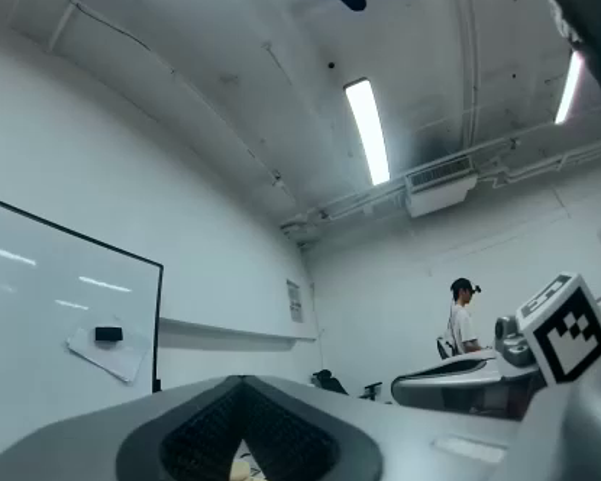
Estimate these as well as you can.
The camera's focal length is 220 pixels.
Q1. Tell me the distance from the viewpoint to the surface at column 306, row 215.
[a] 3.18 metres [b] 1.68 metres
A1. a

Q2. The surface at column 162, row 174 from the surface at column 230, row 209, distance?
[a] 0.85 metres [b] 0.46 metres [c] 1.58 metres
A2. a

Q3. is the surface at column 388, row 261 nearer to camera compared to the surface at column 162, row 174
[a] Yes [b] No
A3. b

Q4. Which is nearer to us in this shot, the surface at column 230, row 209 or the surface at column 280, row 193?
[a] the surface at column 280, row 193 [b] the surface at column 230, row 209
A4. b

